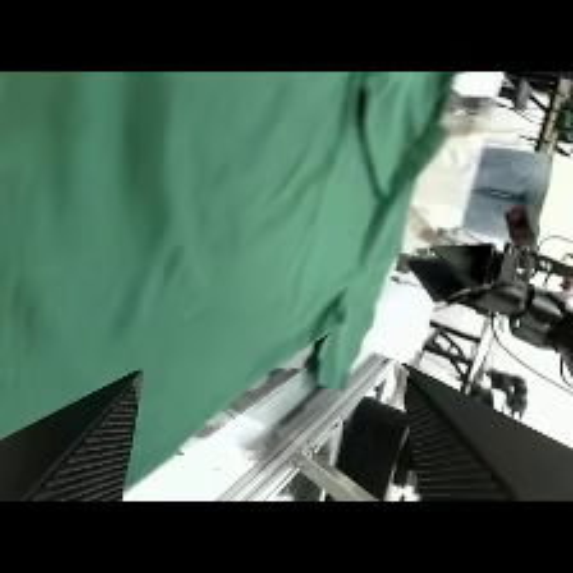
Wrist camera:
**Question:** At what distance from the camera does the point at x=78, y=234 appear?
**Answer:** ~27.2 cm

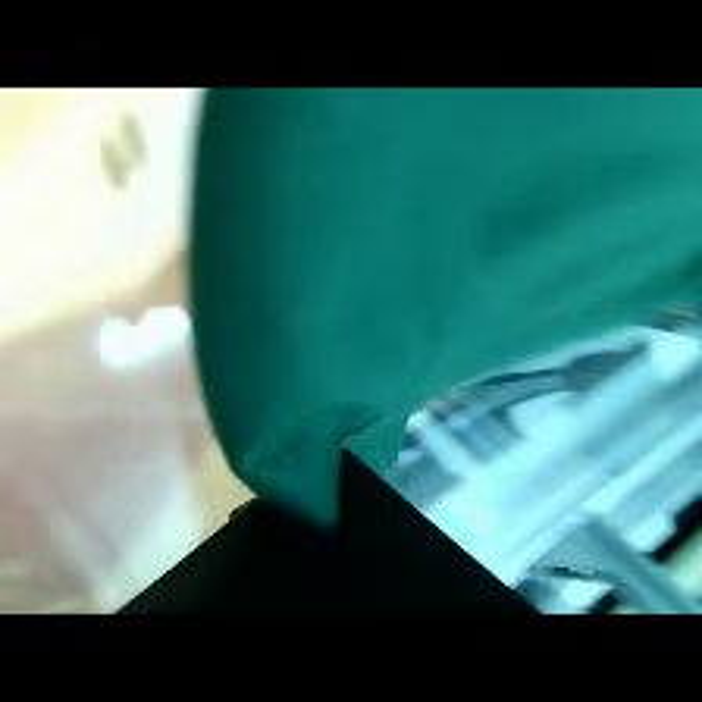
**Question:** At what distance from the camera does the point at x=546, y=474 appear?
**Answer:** ~38.5 cm

